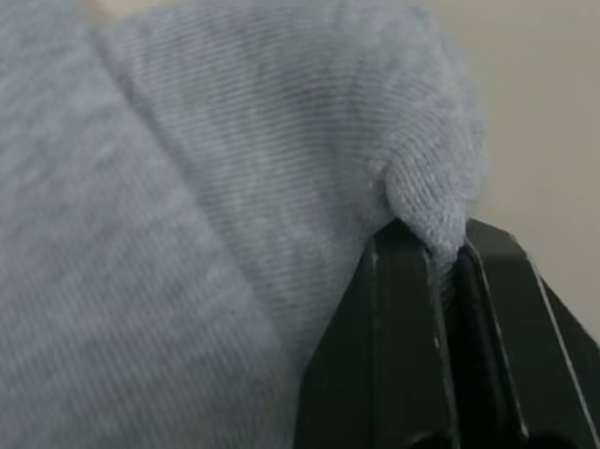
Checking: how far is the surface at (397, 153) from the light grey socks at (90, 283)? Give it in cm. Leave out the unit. 4.2
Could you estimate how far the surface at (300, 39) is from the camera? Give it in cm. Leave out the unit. 9.1
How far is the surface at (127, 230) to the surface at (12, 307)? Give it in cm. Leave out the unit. 1.7
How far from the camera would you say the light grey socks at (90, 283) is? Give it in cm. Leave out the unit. 8.3
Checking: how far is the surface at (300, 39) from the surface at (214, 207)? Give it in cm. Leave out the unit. 2.7
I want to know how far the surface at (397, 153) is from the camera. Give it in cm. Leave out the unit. 8.0
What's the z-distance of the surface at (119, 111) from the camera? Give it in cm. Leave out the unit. 8.9
